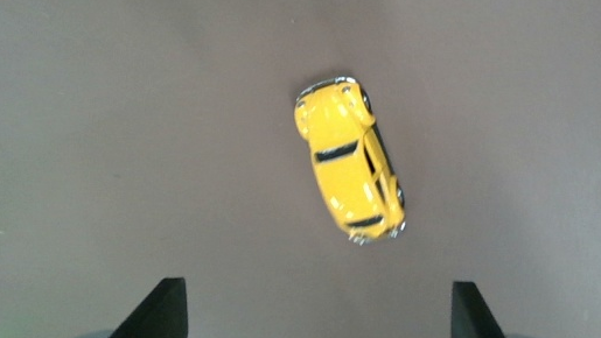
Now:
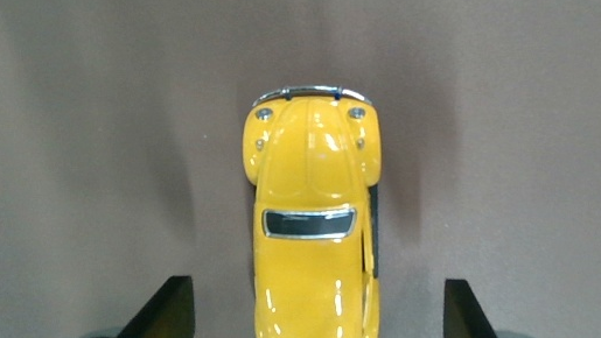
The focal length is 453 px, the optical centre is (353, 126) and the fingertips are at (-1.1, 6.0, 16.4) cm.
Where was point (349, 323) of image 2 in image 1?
[375, 199]
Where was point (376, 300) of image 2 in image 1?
[392, 185]
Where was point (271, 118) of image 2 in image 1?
[305, 105]
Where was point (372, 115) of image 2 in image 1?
[355, 88]
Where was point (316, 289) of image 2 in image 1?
[351, 184]
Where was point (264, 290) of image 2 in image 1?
[327, 191]
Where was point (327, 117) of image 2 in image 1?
[332, 96]
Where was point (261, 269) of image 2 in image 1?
[322, 181]
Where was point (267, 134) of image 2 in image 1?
[305, 114]
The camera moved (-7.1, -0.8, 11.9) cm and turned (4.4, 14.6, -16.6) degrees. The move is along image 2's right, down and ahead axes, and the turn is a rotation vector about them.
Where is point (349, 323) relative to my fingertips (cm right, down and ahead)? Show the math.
In image 1: (375, 199)
Lens distortion: small
Corrected for the turn = (375, 199) rotated by (-4.4, -14.6, 16.6) degrees = (231, 224)
Disparity in x = 231 - 349 = -118 px
Pixels from centre = 231 - 353 = -122 px
Depth = (focal length * move right - pixels from centre * move ahead) / disparity = (453 * (-7.1) - (-122) * 11.9) / (-118) = (-3216.3 - (-1451.8)) / (-118) = -1764.5 / (-118) = 15.0 cm
Right of the camera = (x - centre x) * depth / focal length = (349 - 353) * 15.0 / 453 = -0.1 cm
Down from the camera = (y - centre y) * depth / focal length = (323 - 126) * 15.0 / 453 = 6.5 cm
From the fingertips = (right, down, depth) - fingertips = (-0.1, 6.5, 15.0) - (-1.1, 6.0, 16.4) = (1.0, 0.5, -1.4) cm
Between the fingers? yes
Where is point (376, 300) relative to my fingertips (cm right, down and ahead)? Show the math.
In image 1: (392, 185)
Lens distortion: small
Corrected for the turn = (392, 185) rotated by (-4.4, -14.6, 16.6) degrees = (253, 214)
Disparity in x = 253 - 376 = -123 px
Pixels from centre = 253 - 353 = -100 px
Depth = (focal length * move right - pixels from centre * move ahead) / disparity = (453 * (-7.1) - (-100) * 11.9) / (-123) = (-3216.3 - (-1190)) / (-123) = -2026.3 / (-123) = 16.5 cm
Right of the camera = (x - centre x) * depth / focal length = (376 - 353) * 16.5 / 453 = 0.8 cm
Down from the camera = (y - centre y) * depth / focal length = (300 - 126) * 16.5 / 453 = 6.3 cm
From the fingertips = (right, down, depth) - fingertips = (0.8, 6.3, 16.5) - (-1.1, 6.0, 16.4) = (1.9, 0.3, 0.1) cm
Between the fingers? yes
